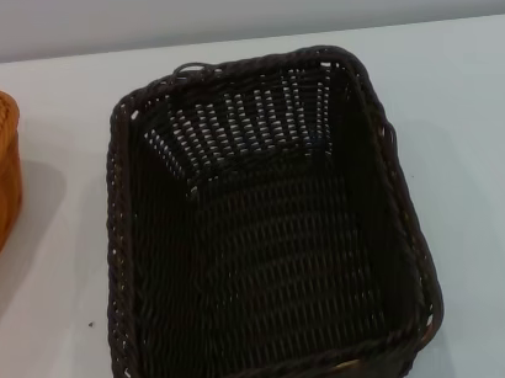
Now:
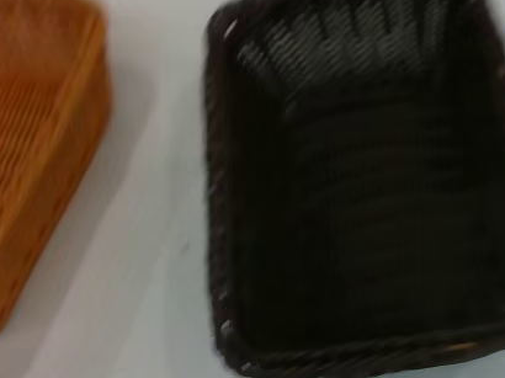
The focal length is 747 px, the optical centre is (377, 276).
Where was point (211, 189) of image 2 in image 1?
[112, 251]
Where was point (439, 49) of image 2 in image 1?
[327, 130]
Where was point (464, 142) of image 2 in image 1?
[355, 206]
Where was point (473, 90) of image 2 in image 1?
[357, 157]
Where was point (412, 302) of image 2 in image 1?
[313, 349]
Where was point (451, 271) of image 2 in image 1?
[348, 318]
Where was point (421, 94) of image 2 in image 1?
[315, 169]
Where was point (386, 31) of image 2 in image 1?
[278, 116]
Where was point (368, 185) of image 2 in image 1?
[269, 250]
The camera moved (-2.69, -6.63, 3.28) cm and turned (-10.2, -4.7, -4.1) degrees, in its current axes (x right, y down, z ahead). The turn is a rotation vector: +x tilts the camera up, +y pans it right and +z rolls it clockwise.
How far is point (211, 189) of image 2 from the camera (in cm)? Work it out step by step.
Match in image 1: (112, 251)
Lens distortion: small
Without the rotation = (112, 251) rotated by (10.2, 4.7, 4.1) degrees = (181, 101)
Disparity in y = 101 - 189 = -88 px
Pixels from centre = 101 - 276 = -175 px
Depth = (focal length * move down - pixels from centre * move ahead) / disparity = (747 * (-6.63) - (-175) * 3.28) / (-88) = (-4952.61 - (-574)) / (-88) = -4378.61 / (-88) = 49.8 cm
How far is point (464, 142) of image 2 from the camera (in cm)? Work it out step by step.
Match in image 1: (355, 206)
Lens distortion: small
Without the rotation = (355, 206) rotated by (10.2, 4.7, 4.1) degrees = (427, 69)
Disparity in y = 69 - 142 = -73 px
Pixels from centre = 69 - 276 = -207 px
Depth = (focal length * move down - pixels from centre * move ahead) / disparity = (747 * (-6.63) - (-207) * 3.28) / (-73) = (-4952.61 - (-678.96)) / (-73) = -4273.65 / (-73) = 58.5 cm
